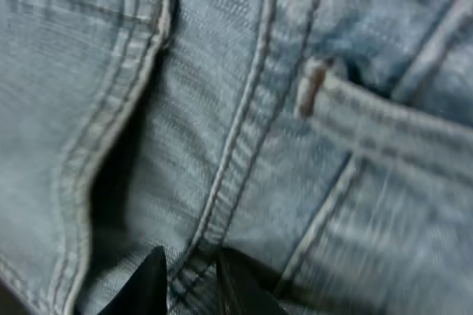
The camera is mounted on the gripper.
Projected onto the approach axis, the distance from the fingertips to the denim at (137, 126) comes to 2.4 centimetres.
The alignment correction needed for the denim at (137, 126) in the end effector's frame is 2.2 centimetres to the left and 3.9 centimetres up.
